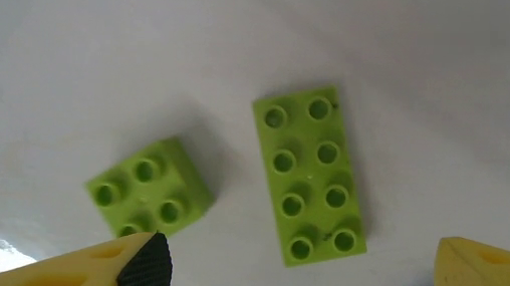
> If the wrist camera rolled 180 degrees about its lens axis, on which side of the small lime brick @ (x=149, y=197) would the long lime brick @ (x=309, y=175) appear, right or left?
left
> In a pixel editor, which arrow, left or right, would you hold to drag a marker placed on the long lime brick @ (x=309, y=175) over to the small lime brick @ (x=149, y=197)?
left
